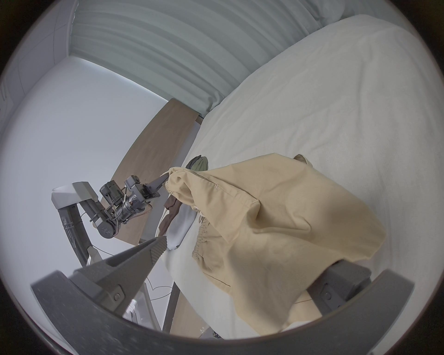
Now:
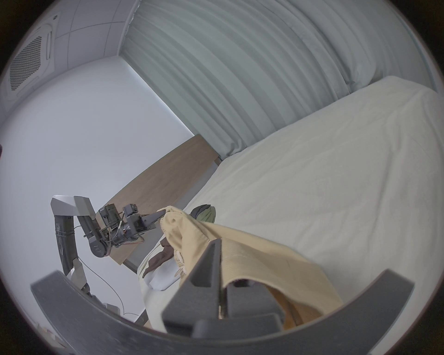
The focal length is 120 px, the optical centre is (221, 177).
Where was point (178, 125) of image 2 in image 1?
[149, 95]
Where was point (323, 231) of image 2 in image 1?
[310, 130]
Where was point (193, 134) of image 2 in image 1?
[167, 100]
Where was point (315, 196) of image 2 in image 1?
[295, 108]
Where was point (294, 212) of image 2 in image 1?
[279, 125]
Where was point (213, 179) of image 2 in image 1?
[199, 136]
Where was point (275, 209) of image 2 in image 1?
[260, 131]
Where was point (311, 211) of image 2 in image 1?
[294, 119]
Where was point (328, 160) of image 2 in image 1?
[303, 79]
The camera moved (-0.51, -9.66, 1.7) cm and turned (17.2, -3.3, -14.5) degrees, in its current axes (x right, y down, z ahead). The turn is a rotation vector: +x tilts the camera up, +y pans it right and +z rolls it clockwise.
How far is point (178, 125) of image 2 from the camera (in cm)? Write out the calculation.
In image 1: (149, 95)
Lens distortion: too large to triangulate
Estimated depth ≈ 139.7 cm
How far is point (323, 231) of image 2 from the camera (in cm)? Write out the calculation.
In image 1: (310, 130)
Lens distortion: too large to triangulate
Estimated depth ≈ 18.7 cm
